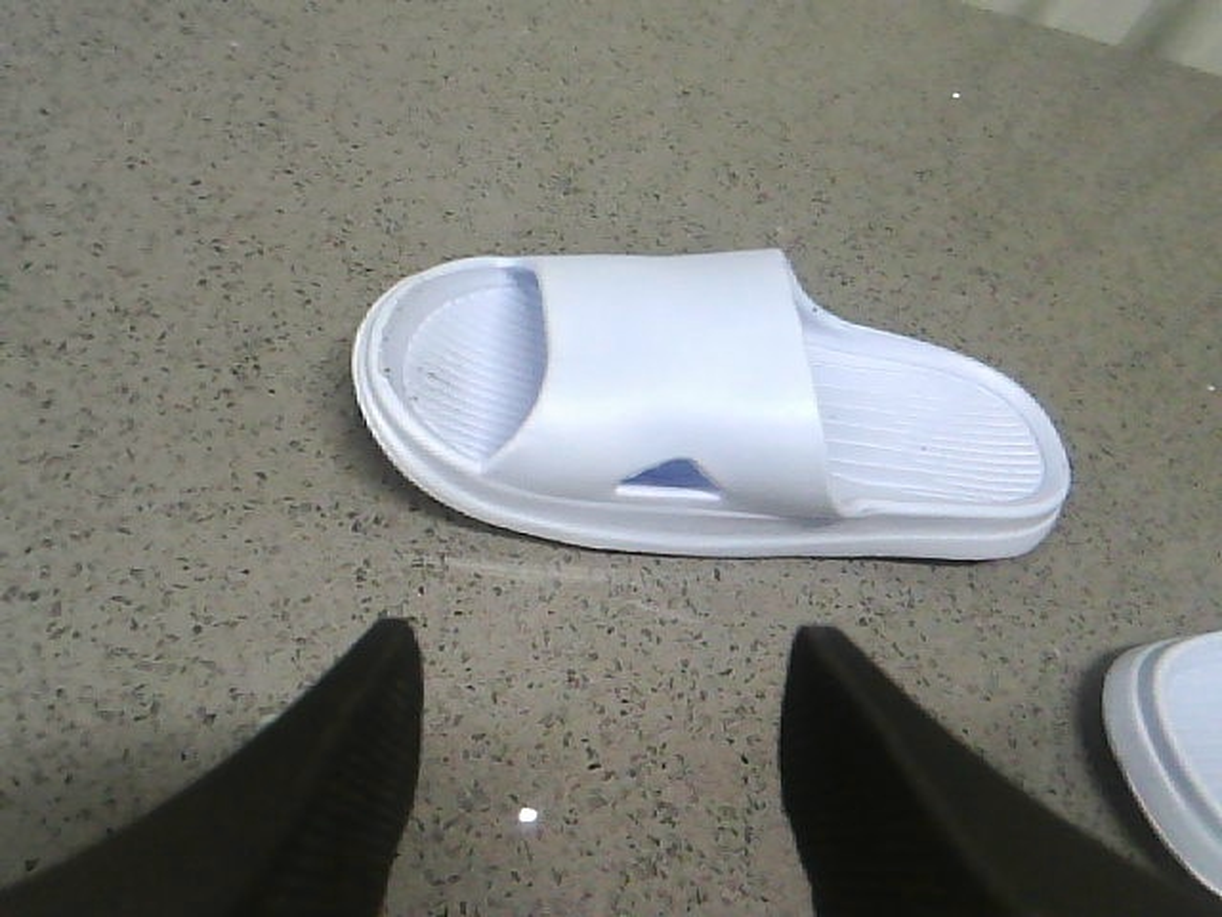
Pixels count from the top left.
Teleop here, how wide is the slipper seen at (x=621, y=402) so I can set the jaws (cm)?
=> 9.1 centimetres
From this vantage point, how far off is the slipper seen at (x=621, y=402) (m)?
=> 0.252 metres
